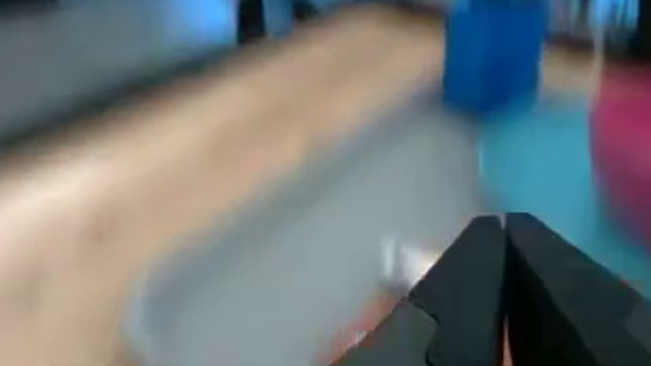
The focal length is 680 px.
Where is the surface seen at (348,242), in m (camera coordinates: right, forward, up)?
(0.015, 0.408, -0.035)

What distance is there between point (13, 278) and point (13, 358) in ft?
0.192

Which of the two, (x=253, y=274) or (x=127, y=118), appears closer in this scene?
(x=253, y=274)

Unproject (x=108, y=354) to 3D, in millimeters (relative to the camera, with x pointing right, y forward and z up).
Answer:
(-94, 331, -75)

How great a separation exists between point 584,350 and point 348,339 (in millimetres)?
283

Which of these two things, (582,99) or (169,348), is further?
(582,99)

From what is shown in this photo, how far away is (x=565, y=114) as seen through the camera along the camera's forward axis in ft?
1.771

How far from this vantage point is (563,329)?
7.1 centimetres

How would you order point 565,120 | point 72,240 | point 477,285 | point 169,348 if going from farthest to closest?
point 565,120, point 72,240, point 169,348, point 477,285

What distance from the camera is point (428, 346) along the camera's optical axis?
0.065 m

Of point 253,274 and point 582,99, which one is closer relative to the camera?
point 253,274

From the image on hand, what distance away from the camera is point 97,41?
10.537ft

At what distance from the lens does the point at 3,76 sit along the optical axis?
9.237ft

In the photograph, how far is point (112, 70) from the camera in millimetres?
2934

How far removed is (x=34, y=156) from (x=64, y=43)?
9.520 feet

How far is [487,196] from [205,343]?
8.19 inches

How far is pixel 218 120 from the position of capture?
53.9 centimetres

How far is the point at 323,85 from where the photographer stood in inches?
24.14

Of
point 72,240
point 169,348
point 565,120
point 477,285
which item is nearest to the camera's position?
point 477,285

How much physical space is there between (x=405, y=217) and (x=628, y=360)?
1.228 feet

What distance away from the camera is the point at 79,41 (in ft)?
10.491

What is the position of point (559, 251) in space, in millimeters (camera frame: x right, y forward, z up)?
(31, 87, -9)

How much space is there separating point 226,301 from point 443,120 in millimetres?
267
